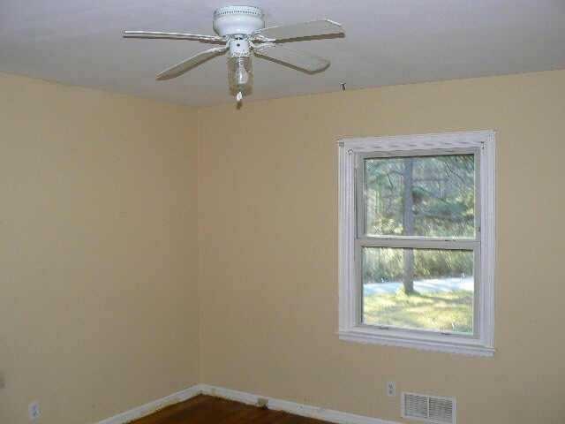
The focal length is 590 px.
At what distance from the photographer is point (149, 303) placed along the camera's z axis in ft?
15.5

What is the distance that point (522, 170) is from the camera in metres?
3.80

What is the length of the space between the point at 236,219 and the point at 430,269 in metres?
1.65

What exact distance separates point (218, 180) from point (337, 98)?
128cm

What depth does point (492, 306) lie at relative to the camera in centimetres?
389

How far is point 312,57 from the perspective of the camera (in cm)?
258

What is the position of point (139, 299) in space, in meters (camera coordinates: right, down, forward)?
(-1.11, 0.68, 4.63)

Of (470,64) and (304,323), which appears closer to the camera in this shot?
(470,64)

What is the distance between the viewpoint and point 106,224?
14.3 ft

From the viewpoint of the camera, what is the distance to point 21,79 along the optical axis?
3756mm

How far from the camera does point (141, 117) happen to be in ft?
15.2

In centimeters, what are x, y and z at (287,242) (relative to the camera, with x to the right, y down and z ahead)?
(4, 24, 471)

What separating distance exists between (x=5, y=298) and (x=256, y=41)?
7.88ft

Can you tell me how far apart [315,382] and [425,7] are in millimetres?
3056

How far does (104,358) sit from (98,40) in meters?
2.43

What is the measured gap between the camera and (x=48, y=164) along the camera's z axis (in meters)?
3.95

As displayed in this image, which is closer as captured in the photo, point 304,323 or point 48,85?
point 48,85

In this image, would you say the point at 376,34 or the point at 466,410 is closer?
the point at 376,34

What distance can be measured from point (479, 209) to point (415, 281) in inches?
27.7

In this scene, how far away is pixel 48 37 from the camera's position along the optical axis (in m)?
2.85

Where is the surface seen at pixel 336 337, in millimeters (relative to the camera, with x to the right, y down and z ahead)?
(411, 951, 4480)

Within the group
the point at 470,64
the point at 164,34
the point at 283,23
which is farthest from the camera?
the point at 470,64

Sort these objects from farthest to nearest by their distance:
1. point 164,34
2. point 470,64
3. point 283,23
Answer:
point 470,64 → point 283,23 → point 164,34
